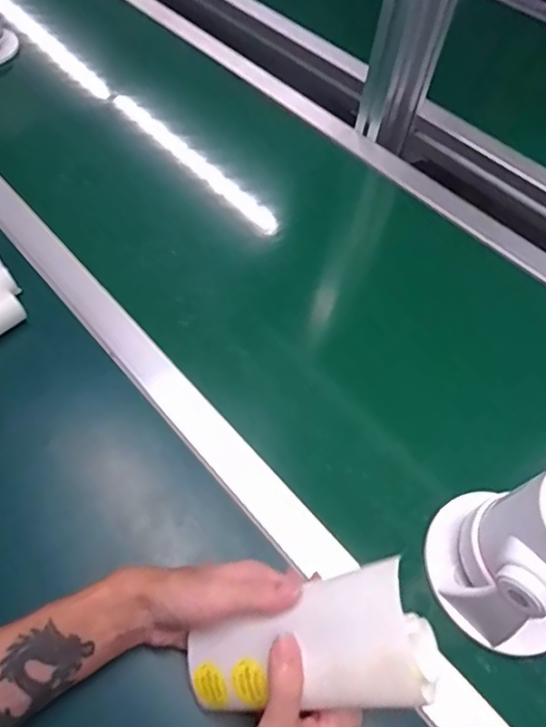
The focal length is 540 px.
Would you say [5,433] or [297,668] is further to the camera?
[5,433]

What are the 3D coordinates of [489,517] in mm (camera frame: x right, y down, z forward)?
(165, 116, 426)

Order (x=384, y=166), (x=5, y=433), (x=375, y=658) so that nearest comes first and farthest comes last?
(x=375, y=658) < (x=5, y=433) < (x=384, y=166)

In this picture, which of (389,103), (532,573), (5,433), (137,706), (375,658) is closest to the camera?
(375,658)

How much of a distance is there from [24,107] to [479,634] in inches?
41.59

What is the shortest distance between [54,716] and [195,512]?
0.579ft

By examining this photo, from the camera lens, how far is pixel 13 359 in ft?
1.781

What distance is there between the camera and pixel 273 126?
1147mm

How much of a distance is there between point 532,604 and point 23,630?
0.332 metres

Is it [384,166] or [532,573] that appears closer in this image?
[532,573]

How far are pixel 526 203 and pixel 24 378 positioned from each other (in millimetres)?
818

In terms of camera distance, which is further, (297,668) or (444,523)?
(444,523)

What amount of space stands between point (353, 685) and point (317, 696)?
25 millimetres

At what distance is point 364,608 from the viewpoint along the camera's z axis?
1.072 ft

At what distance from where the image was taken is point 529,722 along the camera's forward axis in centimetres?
42.2

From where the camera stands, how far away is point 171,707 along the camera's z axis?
438mm

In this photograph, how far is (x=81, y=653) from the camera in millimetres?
376

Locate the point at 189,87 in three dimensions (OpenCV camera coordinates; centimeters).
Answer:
(-23.1, -76.0, 142.3)

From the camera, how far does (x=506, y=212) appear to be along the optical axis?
0.918 metres

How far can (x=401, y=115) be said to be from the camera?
0.771 meters

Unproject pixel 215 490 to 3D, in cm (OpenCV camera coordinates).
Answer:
(-5.0, 10.7, 46.8)

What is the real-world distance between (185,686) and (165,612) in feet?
0.367

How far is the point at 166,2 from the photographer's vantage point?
1.194 metres
